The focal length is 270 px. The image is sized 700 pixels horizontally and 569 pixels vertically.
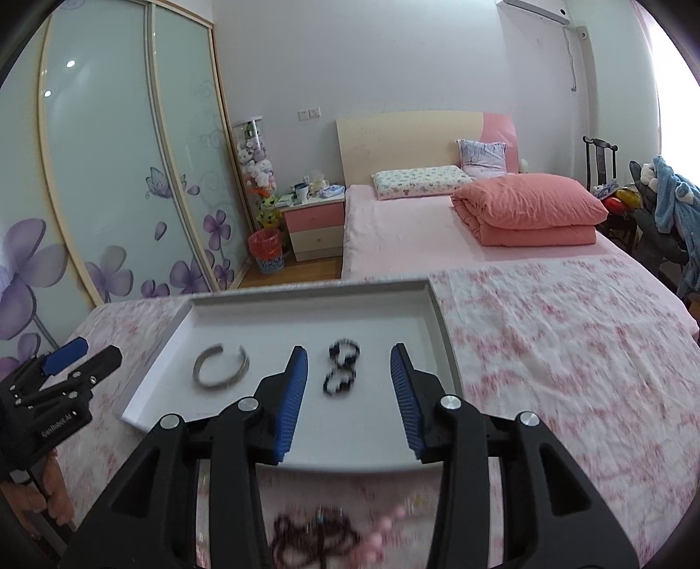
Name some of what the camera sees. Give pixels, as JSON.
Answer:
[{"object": "bead bracelet", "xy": [342, 367]}]

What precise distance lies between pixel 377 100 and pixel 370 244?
4.510 ft

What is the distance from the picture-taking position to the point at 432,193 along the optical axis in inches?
63.01

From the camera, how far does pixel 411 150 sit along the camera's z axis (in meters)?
1.862

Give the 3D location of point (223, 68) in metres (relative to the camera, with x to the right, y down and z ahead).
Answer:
(-1.052, -1.804, 1.519)

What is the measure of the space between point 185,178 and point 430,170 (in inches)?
65.67

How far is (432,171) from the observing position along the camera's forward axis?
1.767 metres

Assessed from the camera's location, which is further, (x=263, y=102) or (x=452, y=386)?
(x=263, y=102)

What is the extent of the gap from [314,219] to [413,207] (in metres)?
0.750

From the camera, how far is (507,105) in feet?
5.362

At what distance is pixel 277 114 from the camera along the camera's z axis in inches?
70.67

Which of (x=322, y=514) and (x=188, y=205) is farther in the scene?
(x=188, y=205)

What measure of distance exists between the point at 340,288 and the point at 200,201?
1618mm

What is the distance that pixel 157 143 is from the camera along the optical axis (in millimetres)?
1060

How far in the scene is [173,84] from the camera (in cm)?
105.7

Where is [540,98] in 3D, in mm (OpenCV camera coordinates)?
(1730, -1685, 1535)

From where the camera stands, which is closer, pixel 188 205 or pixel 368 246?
pixel 368 246

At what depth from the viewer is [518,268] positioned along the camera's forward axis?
0.347m
